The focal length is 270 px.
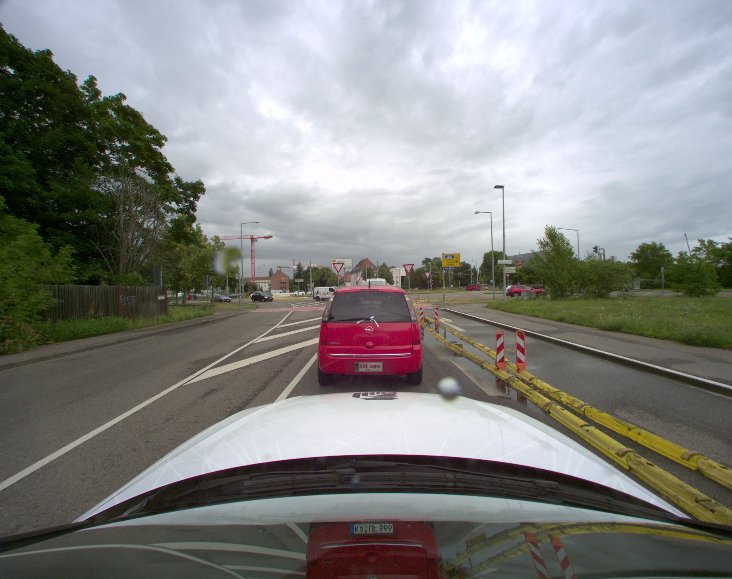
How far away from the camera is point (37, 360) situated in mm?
7175

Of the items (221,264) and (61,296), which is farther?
(221,264)

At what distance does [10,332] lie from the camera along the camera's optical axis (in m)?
7.81

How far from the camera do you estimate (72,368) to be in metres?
6.33

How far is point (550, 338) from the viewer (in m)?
7.75

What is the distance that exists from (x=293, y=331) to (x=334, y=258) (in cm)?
1339

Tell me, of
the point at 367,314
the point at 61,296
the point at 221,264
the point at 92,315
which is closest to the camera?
the point at 367,314

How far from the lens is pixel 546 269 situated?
21681 mm

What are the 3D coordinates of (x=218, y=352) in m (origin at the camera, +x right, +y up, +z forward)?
(-4.01, -1.68, 7.21)

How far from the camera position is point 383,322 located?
4.07 meters

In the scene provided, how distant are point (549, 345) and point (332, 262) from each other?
59.9ft

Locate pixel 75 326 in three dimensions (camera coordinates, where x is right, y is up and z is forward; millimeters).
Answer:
(-11025, -1403, 10211)

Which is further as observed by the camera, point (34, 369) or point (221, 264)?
point (221, 264)

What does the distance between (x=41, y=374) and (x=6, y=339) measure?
421cm

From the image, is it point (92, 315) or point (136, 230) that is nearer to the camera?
point (92, 315)

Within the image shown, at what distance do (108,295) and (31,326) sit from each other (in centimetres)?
484

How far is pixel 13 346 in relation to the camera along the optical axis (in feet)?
25.5

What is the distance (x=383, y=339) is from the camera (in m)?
4.03

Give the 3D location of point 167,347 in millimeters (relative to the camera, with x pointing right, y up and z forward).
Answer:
(-6235, -1798, 8404)

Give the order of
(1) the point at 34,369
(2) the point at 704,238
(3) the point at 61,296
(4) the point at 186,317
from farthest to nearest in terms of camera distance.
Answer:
(2) the point at 704,238, (4) the point at 186,317, (3) the point at 61,296, (1) the point at 34,369

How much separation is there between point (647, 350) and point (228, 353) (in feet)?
31.6

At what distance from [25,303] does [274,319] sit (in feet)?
29.4

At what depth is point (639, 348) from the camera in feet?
20.0
